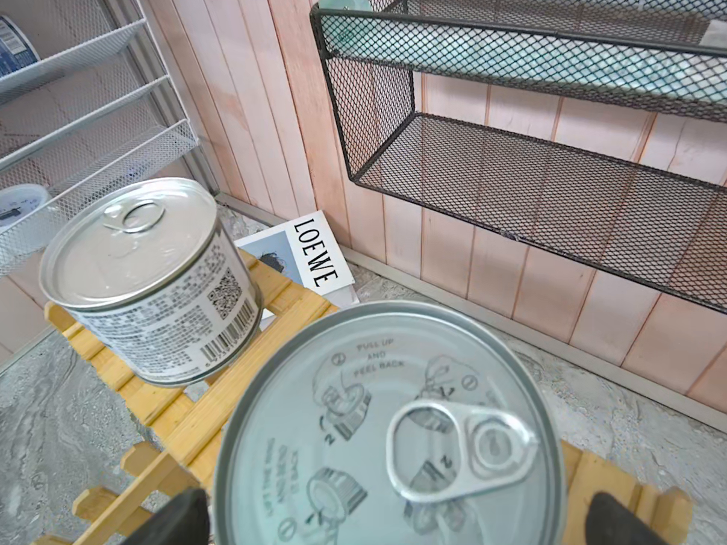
Let me know the depth of pixel (556, 403).
A) 9 inches B) 18 inches
Answer:
B) 18 inches
Pixel (141, 161) and pixel (291, 535): which one is nearer to the camera?
A) pixel (141, 161) B) pixel (291, 535)
Answer:
B) pixel (291, 535)
Compute the depth of pixel (306, 421) in camera coordinates.
A) 2 inches B) 7 inches C) 4 inches
Answer:
C) 4 inches
So how far away from us is pixel (199, 277) in this picture?
A) 10 inches B) 5 inches C) 7 inches
Answer:
C) 7 inches
I want to know how far pixel (291, 535) is from pixel (162, 213).
A) 4 inches B) 6 inches
Answer:
B) 6 inches
Estimate depth: pixel (162, 213).
A) 5 inches B) 11 inches C) 8 inches
Answer:
C) 8 inches
